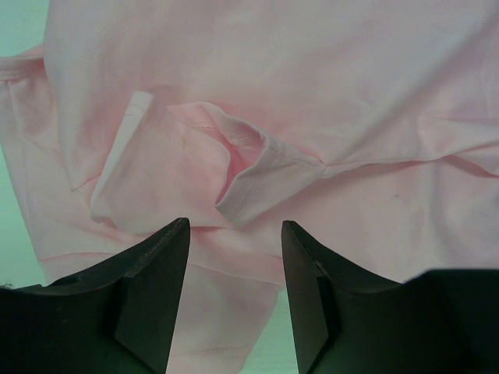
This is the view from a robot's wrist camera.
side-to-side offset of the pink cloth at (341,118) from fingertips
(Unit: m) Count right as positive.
0.075
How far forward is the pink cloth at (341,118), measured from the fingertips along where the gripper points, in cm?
10.1
